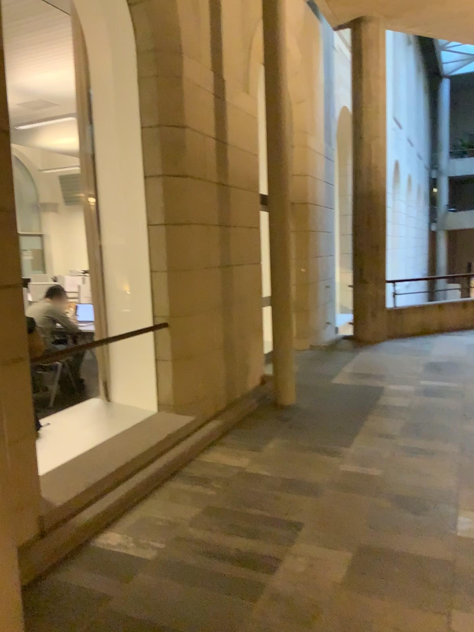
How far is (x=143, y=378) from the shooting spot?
182 inches

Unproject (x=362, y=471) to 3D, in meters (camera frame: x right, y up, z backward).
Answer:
(0.84, -1.07, -3.46)

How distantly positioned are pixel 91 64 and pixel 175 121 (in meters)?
1.04

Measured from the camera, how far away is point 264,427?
172 inches

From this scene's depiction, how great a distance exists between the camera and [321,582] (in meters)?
2.34

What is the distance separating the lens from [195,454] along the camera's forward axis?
3834 millimetres

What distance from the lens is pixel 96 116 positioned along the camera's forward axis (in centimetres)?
466

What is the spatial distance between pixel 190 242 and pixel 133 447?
175 centimetres

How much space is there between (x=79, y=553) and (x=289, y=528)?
1.09 metres

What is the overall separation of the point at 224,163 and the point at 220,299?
1296 millimetres

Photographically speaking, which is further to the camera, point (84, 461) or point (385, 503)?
point (84, 461)

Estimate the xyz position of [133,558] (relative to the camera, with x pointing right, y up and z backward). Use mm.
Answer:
(-506, -1226, -2582)

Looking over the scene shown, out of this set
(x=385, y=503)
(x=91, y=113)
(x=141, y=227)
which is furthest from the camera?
(x=91, y=113)

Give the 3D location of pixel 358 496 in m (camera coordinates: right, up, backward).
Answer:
(0.73, -1.12, -3.13)

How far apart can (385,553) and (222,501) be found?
100 cm

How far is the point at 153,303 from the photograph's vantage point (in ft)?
14.6

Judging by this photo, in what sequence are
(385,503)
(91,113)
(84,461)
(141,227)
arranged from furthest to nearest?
(91,113) → (141,227) → (84,461) → (385,503)

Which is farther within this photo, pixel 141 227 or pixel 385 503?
pixel 141 227

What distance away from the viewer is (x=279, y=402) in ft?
15.8

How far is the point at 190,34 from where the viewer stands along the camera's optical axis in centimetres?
438

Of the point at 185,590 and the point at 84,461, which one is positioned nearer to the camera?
the point at 185,590

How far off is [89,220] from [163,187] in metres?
0.96

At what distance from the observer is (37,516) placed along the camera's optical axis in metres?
2.79
